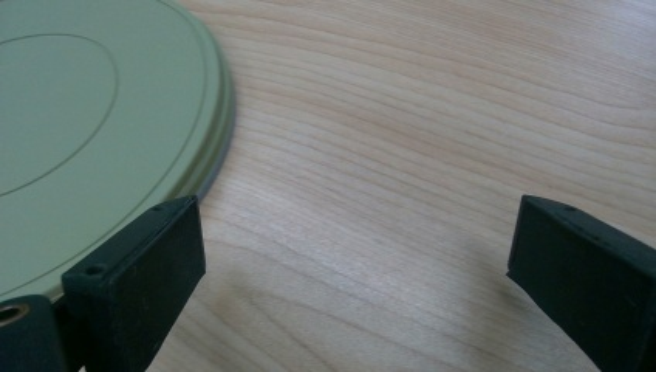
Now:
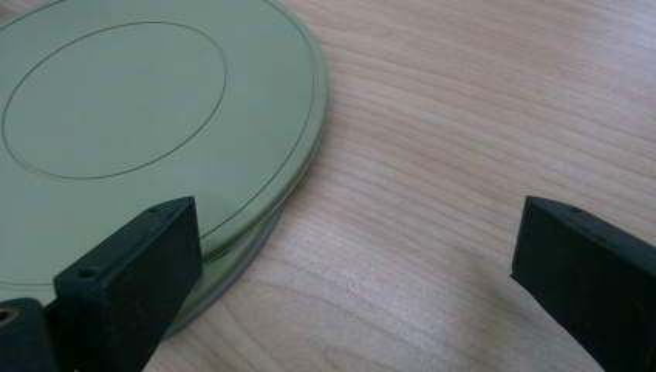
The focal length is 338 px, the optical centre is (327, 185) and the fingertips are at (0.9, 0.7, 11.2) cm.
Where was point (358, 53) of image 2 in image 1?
[298, 26]
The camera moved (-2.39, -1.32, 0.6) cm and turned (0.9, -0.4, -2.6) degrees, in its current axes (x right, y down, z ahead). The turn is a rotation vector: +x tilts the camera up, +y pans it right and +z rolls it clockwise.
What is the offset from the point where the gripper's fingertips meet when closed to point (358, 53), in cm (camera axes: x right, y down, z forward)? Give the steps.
Match in image 1: (298, 26)
Lens distortion: small
Without the rotation = (298, 26) rotated by (-0.9, 0.4, 2.6) degrees = (308, 31)
Shift in x = 308 − 358 = -50 px
Pixels from centre = 308 − 327 = -19 px
Depth = (focal length × move right − pixels from centre × move ahead) / shift = (338 × (-2.39) − (-19) × 0.6) / (-50) = (-807.82 − (-11.4)) / (-50) = -796.42 / (-50) = 15.9 cm
Right of the camera = (x − centre x) × depth / focal length = (358 − 327) × 15.9 / 338 = 1.5 cm
Down from the camera = (y − centre y) × depth / focal length = (53 − 185) × 15.9 / 338 = -6.2 cm
From the fingertips = (right, down, depth) − fingertips = (1.5, -6.2, 15.9) − (0.9, 0.7, 11.2) = (0.6, -6.9, 4.7) cm
Between the fingers? no
